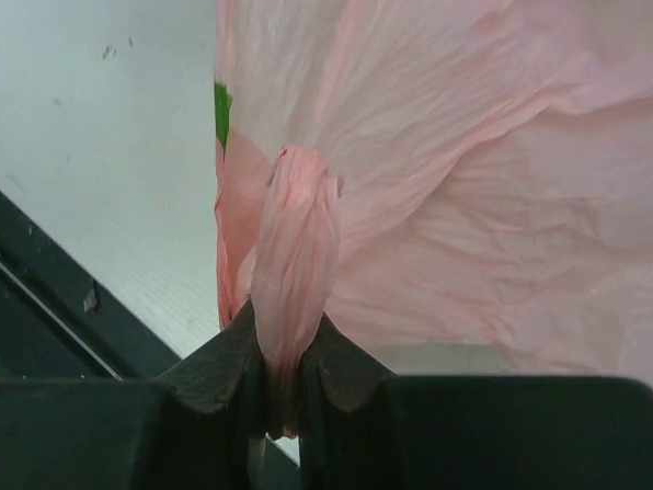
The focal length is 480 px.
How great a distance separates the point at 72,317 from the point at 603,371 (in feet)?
0.912

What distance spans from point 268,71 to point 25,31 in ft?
0.568

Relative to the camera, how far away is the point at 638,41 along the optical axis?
0.264 metres

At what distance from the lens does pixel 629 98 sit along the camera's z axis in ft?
0.850

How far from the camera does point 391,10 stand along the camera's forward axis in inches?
10.60

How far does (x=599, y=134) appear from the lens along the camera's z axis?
25.8 centimetres

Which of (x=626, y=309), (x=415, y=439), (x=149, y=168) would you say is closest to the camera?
(x=415, y=439)

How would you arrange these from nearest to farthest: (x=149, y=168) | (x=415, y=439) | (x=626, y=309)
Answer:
(x=415, y=439)
(x=626, y=309)
(x=149, y=168)

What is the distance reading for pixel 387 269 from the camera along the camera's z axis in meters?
0.251

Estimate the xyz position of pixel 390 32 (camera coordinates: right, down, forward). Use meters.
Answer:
(0.035, -0.119, 0.268)

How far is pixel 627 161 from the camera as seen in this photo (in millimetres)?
253

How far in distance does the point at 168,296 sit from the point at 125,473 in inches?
9.41

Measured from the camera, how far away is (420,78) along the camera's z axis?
0.266 meters

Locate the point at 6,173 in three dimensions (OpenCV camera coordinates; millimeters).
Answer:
(-199, -44, 278)

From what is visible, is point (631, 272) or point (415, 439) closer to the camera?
point (415, 439)

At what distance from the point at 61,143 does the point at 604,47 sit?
315 mm

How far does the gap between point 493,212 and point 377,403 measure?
0.230 metres

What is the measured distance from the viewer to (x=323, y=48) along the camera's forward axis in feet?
0.885

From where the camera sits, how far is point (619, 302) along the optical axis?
24.2cm

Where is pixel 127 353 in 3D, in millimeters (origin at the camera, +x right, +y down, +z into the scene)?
(-109, 59, 252)

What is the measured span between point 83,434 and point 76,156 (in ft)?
0.954

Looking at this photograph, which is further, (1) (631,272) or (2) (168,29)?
(2) (168,29)
